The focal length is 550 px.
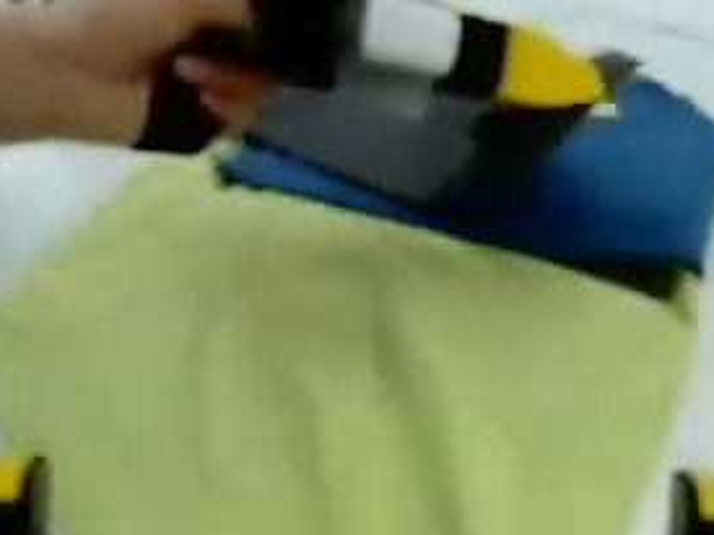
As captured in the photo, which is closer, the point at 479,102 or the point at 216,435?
the point at 479,102

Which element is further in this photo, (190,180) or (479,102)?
(190,180)

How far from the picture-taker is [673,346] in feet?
0.641

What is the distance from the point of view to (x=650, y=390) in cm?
18.5

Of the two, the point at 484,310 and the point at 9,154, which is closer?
the point at 484,310

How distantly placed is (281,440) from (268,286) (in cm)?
8.6

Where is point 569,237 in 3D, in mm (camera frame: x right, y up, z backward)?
(101, 13, -246)

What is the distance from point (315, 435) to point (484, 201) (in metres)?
0.148

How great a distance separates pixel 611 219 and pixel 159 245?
0.248 metres

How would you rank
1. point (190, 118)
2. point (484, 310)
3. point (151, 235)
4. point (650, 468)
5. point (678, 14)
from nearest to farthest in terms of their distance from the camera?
point (650, 468)
point (190, 118)
point (484, 310)
point (151, 235)
point (678, 14)

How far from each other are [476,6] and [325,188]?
1.064 ft

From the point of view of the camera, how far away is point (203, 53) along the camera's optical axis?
0.590 feet

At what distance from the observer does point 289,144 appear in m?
0.346

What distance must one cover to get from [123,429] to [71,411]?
0.113 ft

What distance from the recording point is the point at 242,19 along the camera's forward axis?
0.556 feet

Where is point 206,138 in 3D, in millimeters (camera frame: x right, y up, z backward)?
(-59, 49, -202)

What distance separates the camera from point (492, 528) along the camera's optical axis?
6.43 inches

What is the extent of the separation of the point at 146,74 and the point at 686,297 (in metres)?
0.235

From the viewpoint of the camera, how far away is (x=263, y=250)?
0.287 m

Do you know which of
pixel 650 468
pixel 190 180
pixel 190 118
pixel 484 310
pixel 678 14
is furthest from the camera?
pixel 678 14

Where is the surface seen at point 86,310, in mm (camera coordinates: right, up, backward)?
(-150, -27, -279)

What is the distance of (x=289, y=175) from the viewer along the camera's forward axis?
32.7 centimetres

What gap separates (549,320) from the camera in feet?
0.723
